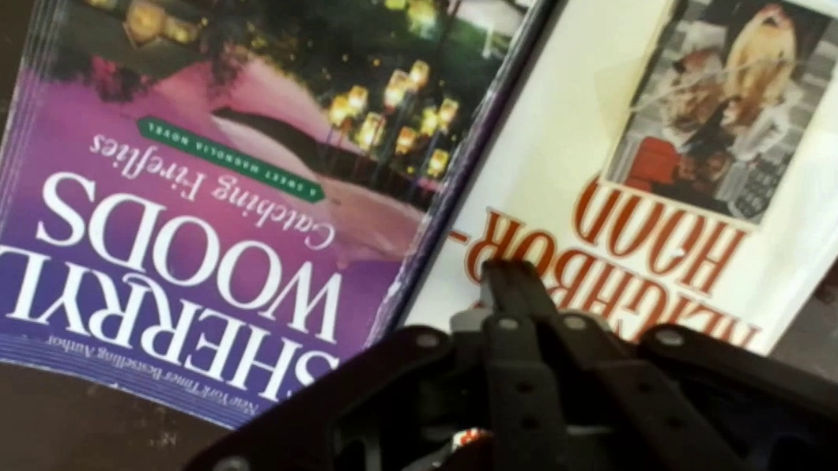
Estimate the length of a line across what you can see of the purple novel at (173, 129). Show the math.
Actual size ≈ 13.5 cm
Edge pixels: (15, 90), (448, 197)
Size in the image = √((448 - 15)² + (197 - 90)²) = 446 px
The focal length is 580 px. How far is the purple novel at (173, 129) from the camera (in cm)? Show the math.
Distance = focal length × actual size / size in the image = 580 × 13.5 / 446 = 17.6 cm
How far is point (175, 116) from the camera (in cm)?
17.5
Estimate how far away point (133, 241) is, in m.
0.187
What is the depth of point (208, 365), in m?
0.199
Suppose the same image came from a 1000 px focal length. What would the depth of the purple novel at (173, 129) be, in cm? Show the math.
Distance = focal length × actual size / size in the image = 1000 × 13.5 / 446 = 30.3 cm
